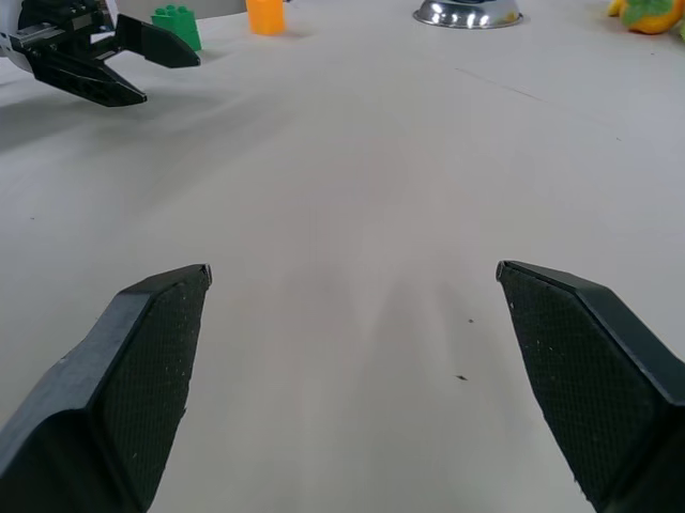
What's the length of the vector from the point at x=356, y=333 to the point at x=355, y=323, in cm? 0.5
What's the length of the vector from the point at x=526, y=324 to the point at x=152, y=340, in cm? 7.4
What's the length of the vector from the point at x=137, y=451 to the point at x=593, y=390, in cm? 7.2
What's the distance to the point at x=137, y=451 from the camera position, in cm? 6.4
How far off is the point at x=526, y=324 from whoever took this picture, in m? 0.091
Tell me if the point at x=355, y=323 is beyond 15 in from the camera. no
